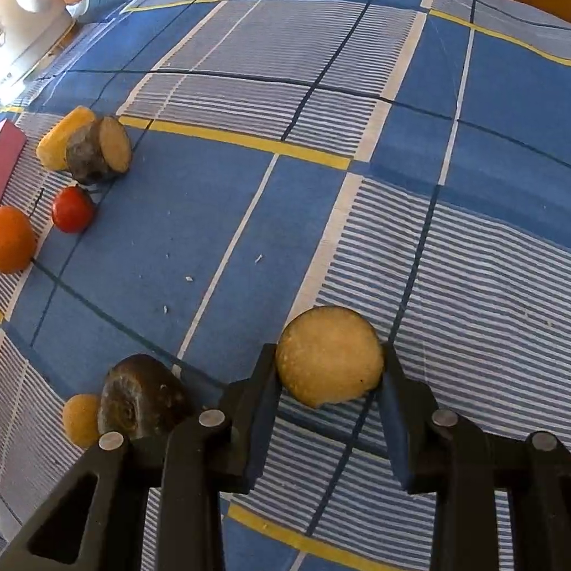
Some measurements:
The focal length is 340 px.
Seen from the camera, does reaching the thin dark rind from its right put the hand between the small red tomato located at x=72, y=209 and the thin dark rind?
Options: no | yes
no

If you rotated the image a full 360 degrees, which side of the thin dark rind would the dark brown chunk located at x=143, y=399 be on, left or right?
Options: left | right
left

